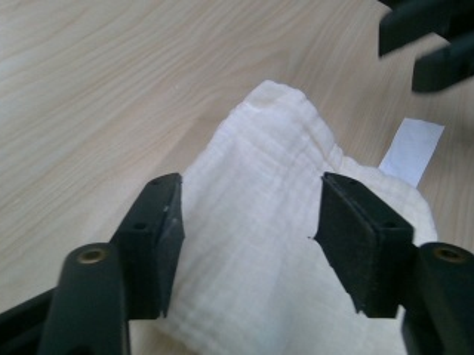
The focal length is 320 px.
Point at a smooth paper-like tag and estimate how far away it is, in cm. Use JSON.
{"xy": [409, 154], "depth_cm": 23.5}
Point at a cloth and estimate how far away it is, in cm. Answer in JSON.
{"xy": [261, 302], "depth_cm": 11.9}
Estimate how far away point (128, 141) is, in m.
0.187
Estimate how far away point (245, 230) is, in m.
0.137
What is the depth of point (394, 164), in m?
0.229
